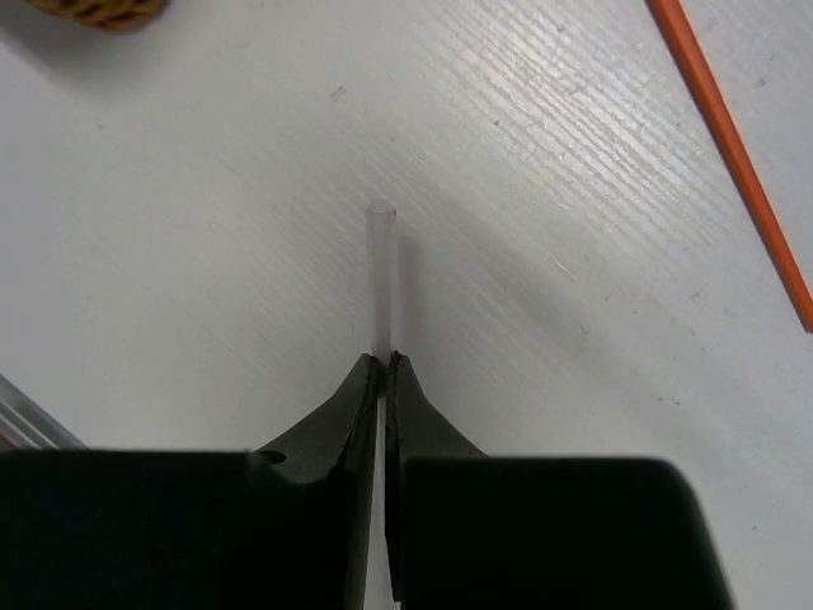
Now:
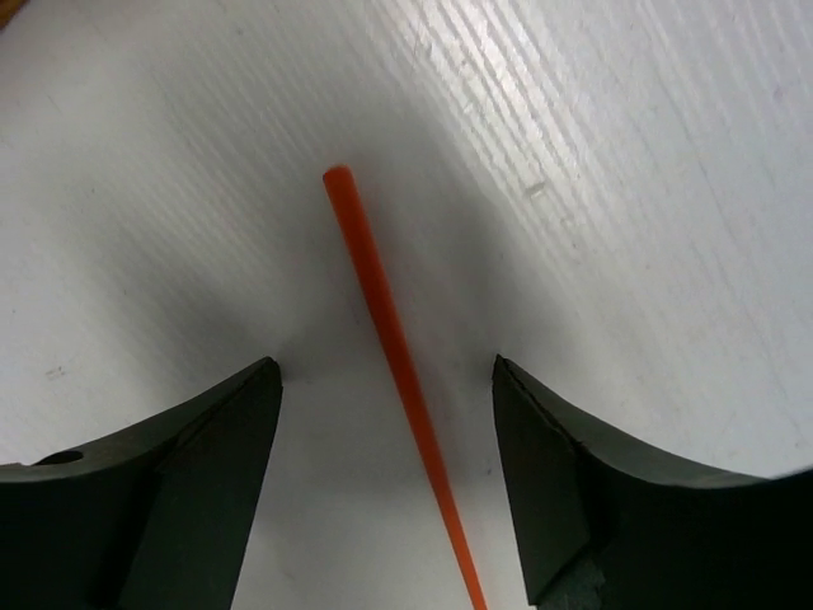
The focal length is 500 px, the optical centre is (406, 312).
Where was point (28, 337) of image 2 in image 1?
[316, 62]
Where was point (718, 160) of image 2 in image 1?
out of view
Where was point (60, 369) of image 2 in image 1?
[342, 86]
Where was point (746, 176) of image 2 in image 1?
out of view
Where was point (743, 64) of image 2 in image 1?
out of view
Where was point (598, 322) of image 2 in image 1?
out of view
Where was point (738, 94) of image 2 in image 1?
out of view
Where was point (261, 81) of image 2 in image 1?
out of view
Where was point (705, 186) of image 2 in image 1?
out of view
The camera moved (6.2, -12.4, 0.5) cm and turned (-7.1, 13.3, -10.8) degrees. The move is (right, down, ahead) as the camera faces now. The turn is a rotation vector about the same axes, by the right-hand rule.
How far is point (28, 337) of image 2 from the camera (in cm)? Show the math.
Match in image 1: (316, 62)
Lens distortion: small
Corrected for the turn = (316, 62) rotated by (7.1, -13.3, 10.8) degrees = (240, -67)
Disparity in y = -67 - 337 = -404 px
Pixels from centre = -67 - 312 = -379 px
Depth = (focal length * move down - pixels from centre * move ahead) / disparity = (500 * (-12.4) - (-379) * 0.5) / (-404) = (-6200 - (-189.5)) / (-404) = -6010.5 / (-404) = 14.9 cm
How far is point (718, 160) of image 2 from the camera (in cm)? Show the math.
Match in image 1: out of view, so can't triangulate
Estimated depth ≈ 12.8 cm
